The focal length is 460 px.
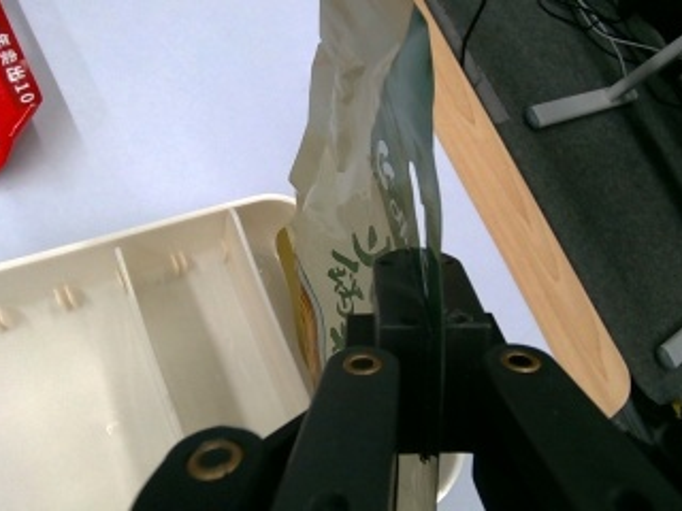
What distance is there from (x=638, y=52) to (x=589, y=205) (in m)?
0.736

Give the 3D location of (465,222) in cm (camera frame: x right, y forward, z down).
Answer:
(8.8, 32.1, -2.3)

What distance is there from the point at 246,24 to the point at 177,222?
172 mm

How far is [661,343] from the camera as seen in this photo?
127.4 centimetres

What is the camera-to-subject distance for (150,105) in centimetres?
27.1

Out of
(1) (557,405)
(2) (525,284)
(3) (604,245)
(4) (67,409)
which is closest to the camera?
(1) (557,405)

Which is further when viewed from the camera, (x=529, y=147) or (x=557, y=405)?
(x=529, y=147)

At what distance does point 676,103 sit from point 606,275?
863 mm

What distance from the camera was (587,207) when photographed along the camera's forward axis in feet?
4.372

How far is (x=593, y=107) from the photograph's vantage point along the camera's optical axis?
4.600ft

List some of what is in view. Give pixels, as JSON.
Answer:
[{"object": "beige packet", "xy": [365, 203]}]

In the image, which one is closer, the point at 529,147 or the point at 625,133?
the point at 529,147

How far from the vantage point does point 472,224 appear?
1.058ft

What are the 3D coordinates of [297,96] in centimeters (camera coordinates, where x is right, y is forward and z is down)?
(-2.8, 30.4, -10.4)

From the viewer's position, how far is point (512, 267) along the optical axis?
335mm

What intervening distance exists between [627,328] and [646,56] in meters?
1.039

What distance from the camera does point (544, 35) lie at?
1.484 meters

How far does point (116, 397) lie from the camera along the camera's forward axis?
221 millimetres
